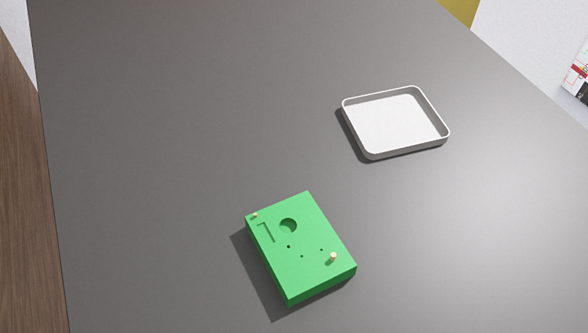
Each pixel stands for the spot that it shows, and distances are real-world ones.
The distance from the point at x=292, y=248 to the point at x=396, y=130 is 334 mm.
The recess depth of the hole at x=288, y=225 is 11 mm.
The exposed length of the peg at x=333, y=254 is 12 mm.
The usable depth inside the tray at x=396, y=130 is 16 mm.
